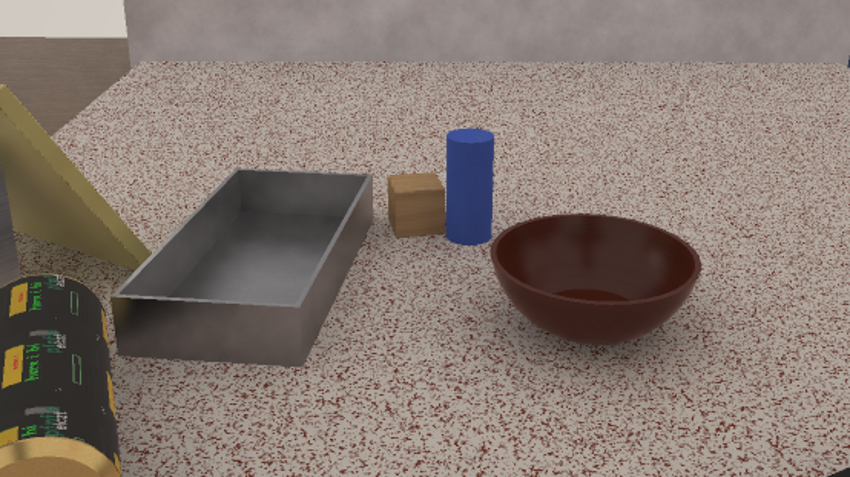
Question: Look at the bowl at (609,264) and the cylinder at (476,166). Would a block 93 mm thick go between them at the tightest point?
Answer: No.

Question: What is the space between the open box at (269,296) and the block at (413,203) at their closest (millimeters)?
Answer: 10 mm.

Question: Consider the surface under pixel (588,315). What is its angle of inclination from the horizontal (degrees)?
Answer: 71 degrees.

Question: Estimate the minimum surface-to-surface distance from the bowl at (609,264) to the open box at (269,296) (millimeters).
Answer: 84 mm.

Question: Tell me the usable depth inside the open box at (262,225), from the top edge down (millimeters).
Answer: 29 mm.

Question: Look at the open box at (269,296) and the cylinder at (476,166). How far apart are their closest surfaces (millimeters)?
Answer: 50 mm.

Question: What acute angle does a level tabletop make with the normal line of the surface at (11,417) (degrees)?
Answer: 80 degrees.

